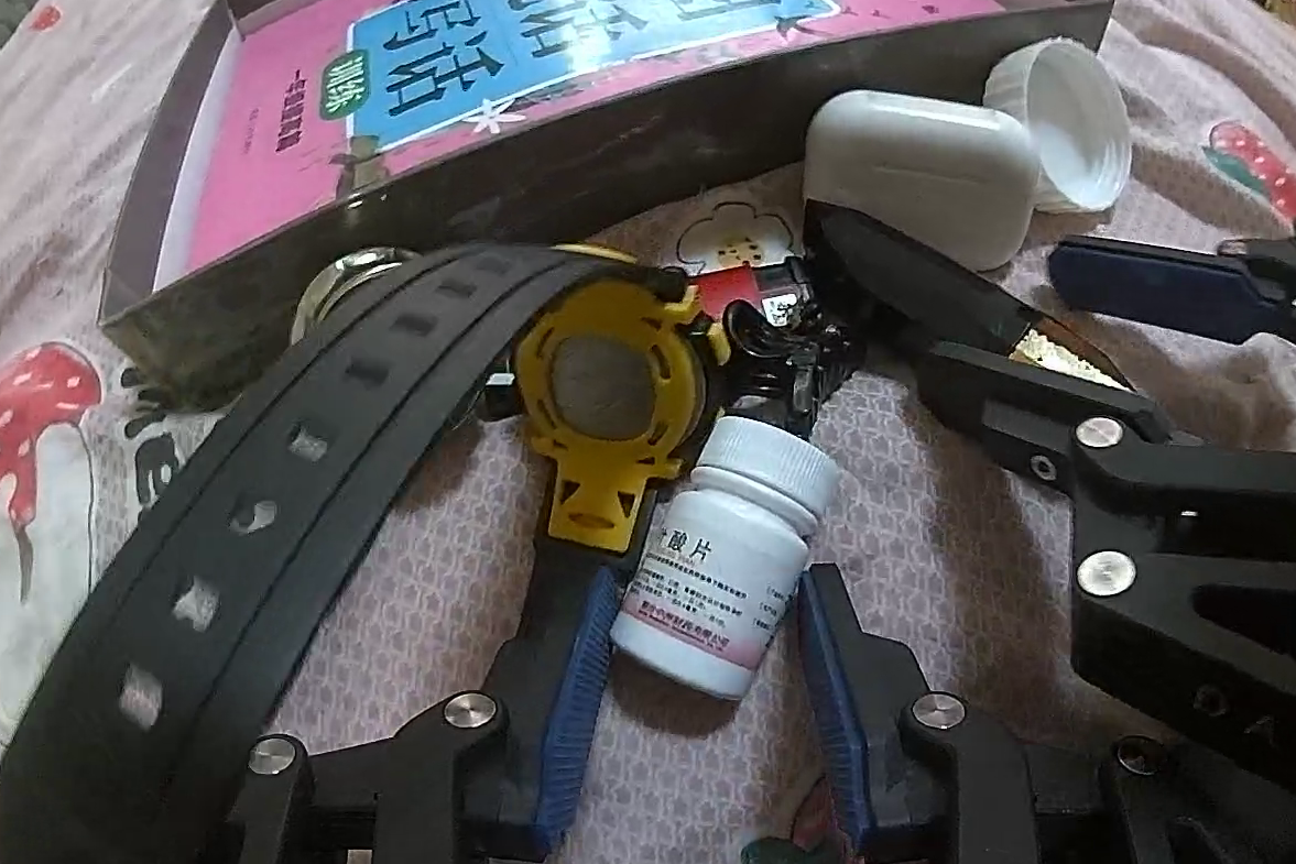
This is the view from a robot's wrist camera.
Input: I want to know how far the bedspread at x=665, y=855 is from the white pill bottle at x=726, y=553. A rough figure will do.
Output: 6 cm
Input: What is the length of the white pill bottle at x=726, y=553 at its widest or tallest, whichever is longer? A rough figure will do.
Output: 5 cm
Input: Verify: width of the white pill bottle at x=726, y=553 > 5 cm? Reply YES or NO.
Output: NO
